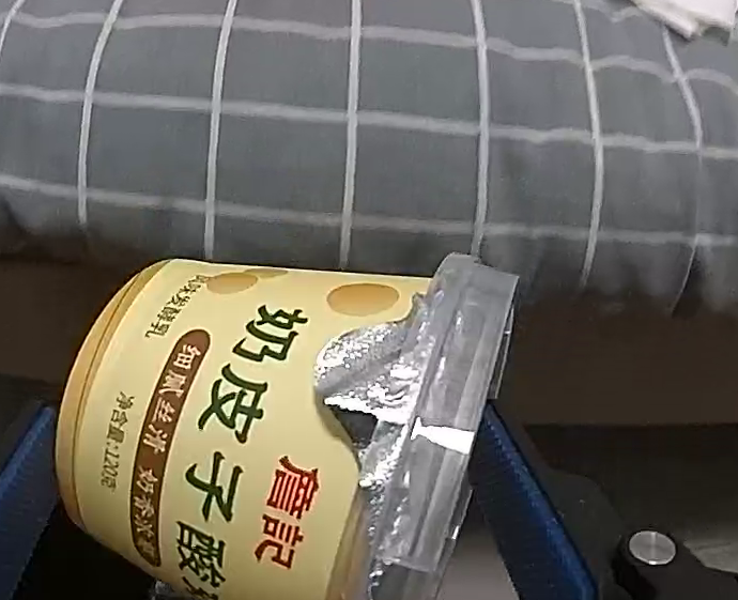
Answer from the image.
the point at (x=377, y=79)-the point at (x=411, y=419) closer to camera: The point at (x=411, y=419).
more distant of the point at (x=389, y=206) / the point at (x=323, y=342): The point at (x=389, y=206).
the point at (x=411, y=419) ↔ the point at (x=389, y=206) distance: 15.5 centimetres.
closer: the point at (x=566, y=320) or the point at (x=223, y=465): The point at (x=223, y=465).
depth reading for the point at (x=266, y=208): 23.1 centimetres.
